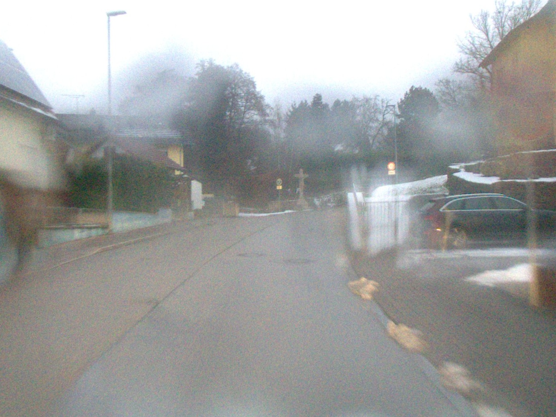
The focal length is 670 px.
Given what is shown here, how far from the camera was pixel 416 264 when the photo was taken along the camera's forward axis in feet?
47.5

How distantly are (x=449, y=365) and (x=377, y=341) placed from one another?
104 cm

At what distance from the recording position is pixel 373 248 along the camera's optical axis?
718 inches

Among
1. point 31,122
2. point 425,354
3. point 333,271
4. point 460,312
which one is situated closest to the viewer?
point 425,354

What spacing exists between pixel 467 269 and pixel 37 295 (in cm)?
807

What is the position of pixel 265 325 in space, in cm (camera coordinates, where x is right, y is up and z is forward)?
(-16, -135, 811)

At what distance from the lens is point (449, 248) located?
17869 mm

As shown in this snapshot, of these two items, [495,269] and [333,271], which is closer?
[495,269]

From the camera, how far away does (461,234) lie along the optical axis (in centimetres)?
1881

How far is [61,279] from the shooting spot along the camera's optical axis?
12362 millimetres

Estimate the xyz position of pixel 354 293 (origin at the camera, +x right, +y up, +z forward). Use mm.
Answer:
(1223, -1298, 10847)

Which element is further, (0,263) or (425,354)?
(0,263)

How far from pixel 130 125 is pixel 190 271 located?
174ft

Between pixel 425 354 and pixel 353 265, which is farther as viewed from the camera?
pixel 353 265

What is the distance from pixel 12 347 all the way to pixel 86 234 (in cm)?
1577

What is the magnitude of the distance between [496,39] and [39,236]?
46.3 feet

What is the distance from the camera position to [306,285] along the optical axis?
39.3ft

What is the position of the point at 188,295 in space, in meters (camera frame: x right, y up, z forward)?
(-1.40, -1.30, 10.35)

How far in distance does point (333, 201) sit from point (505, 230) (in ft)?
155

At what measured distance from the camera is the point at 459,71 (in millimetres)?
9426

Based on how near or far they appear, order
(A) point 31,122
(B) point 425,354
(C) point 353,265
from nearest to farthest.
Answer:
(B) point 425,354 → (C) point 353,265 → (A) point 31,122

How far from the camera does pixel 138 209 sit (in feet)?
93.6

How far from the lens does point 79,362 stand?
627 centimetres
